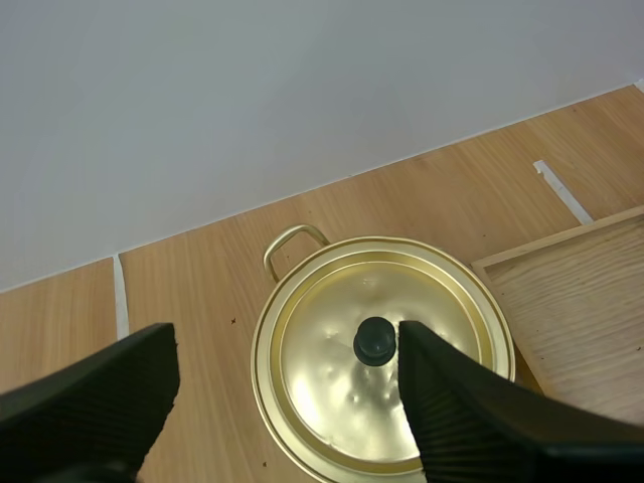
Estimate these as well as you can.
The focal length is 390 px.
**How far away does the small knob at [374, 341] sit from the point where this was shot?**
23.4 cm

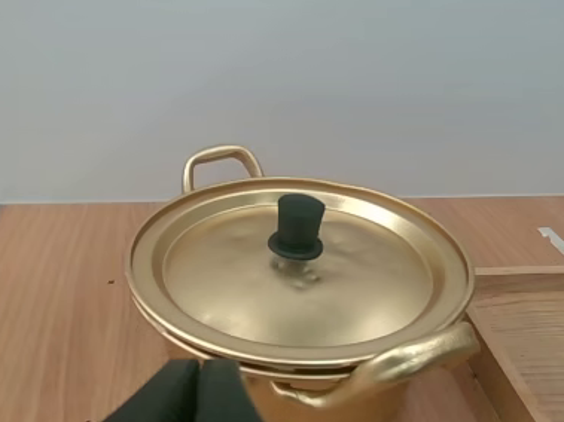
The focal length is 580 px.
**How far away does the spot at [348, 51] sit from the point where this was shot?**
45.0 cm

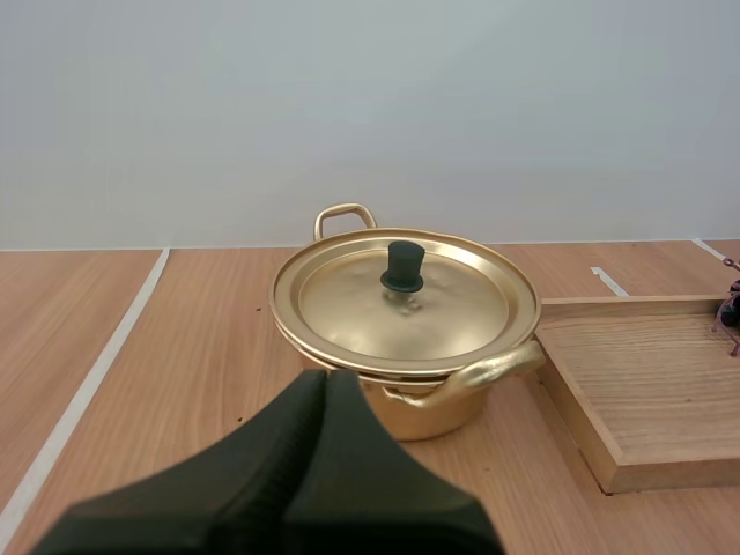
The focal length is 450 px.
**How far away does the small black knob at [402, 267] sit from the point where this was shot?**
27.5 cm

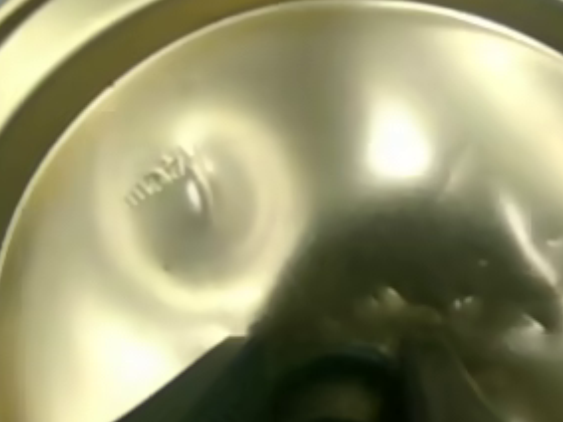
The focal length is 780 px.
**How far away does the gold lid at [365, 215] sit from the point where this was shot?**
12.7 cm

